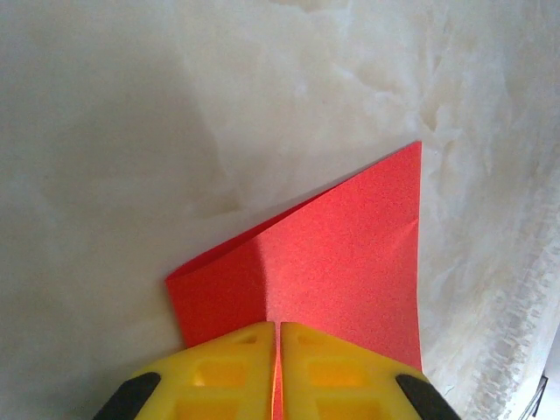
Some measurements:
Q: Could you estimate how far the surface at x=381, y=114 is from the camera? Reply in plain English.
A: The camera sees the surface at x=381, y=114 at a depth of 10.1 cm.
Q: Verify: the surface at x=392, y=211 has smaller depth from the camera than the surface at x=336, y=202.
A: no
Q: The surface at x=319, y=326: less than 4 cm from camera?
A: no
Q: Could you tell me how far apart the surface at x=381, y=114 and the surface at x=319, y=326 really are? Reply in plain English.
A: The distance separating the surface at x=381, y=114 and the surface at x=319, y=326 is roughly 6.7 cm.
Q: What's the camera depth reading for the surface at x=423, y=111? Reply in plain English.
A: Measured from the camera, the surface at x=423, y=111 is 11.6 cm away.
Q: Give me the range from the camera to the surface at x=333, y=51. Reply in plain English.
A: The surface at x=333, y=51 has a depth from the camera of 8.3 cm.
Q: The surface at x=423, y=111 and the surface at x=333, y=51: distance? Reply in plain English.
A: The surface at x=423, y=111 and the surface at x=333, y=51 are 4.9 cm apart.
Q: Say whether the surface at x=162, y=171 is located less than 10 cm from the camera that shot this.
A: yes
